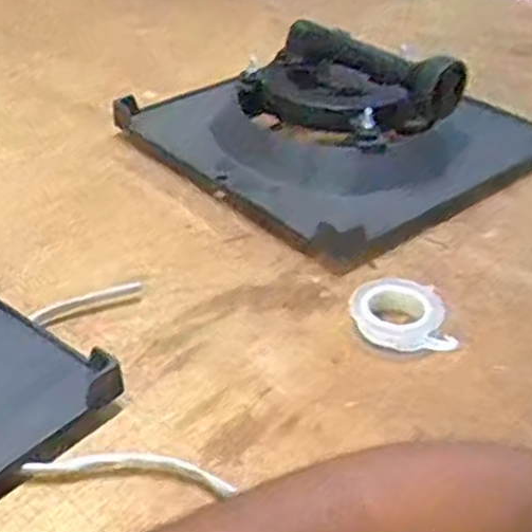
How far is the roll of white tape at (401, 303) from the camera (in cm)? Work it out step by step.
Endpoints: (348, 311), (446, 311)
True size ≈ 6.6 cm
Apparent size = 446 - 348 = 98 px
Focal length ≈ 820 px
Depth = focal length · true size / apparent size = 820 · 6.6 / 98 = 55.2 cm
